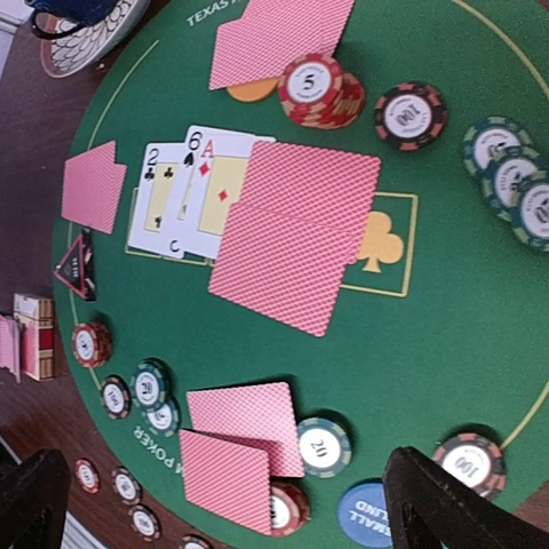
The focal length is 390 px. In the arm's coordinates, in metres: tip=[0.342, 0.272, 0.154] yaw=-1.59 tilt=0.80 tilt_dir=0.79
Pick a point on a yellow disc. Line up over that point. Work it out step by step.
Yellow disc: at (252, 92)
Where the gripper would land: (372, 386)
Error right in the picture ~ -0.066 m
Error up in the picture ~ 0.195 m
Picture right, in the arm's axes = (cos(yaw), sin(yaw)) = (cos(-1.59), sin(-1.59)) = (-0.019, -1.000)
Picture up, in the arm's axes = (-sin(yaw), cos(yaw)) = (1.000, -0.019)
Move = error right * picture right + error up * picture up = -0.066 * (-0.019, -1.000) + 0.195 * (1.000, -0.019) = (0.196, 0.062) m
Target = tip + move = (0.342, 0.272) + (0.196, 0.062) = (0.538, 0.334) m
Length of the move = sqrt(0.196**2 + 0.062**2) = 0.206 m
Lined up already (within 0.02 m)? 0.206 >= 0.02, so no
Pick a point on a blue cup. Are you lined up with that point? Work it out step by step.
Blue cup: at (89, 16)
Where the gripper would land: (372, 386)
Error right in the picture ~ -0.243 m
Error up in the picture ~ 0.361 m
Picture right, in the arm's axes = (cos(yaw), sin(yaw)) = (cos(-1.59), sin(-1.59)) = (-0.019, -1.000)
Picture up, in the arm's axes = (-sin(yaw), cos(yaw)) = (1.000, -0.019)
Move = error right * picture right + error up * picture up = -0.243 * (-0.019, -1.000) + 0.361 * (1.000, -0.019) = (0.366, 0.236) m
Target = tip + move = (0.342, 0.272) + (0.366, 0.236) = (0.708, 0.508) m
Length of the move = sqrt(0.366**2 + 0.236**2) = 0.435 m
Lined up (within 0.02 m)? 0.435 >= 0.02, so no
